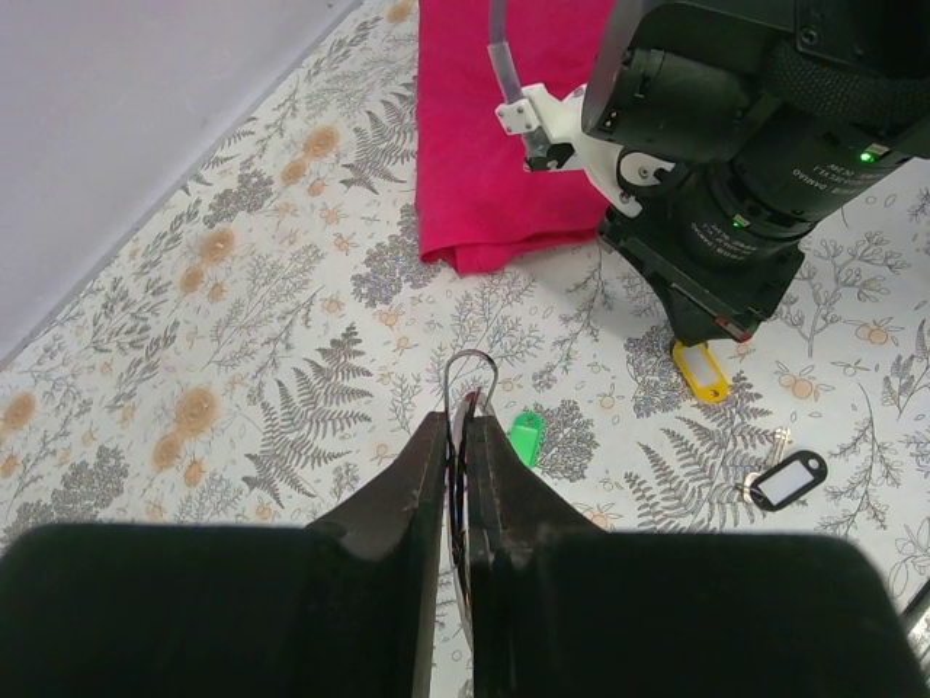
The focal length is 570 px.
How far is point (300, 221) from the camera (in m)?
0.536
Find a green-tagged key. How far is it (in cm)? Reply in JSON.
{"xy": [525, 435], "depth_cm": 39.5}
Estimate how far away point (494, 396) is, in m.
0.416
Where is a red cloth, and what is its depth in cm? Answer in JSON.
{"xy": [488, 211], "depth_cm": 44.5}
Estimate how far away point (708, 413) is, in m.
0.368
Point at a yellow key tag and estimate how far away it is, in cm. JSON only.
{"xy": [695, 362], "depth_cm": 37.8}
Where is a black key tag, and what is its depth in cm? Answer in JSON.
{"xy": [799, 473], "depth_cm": 33.8}
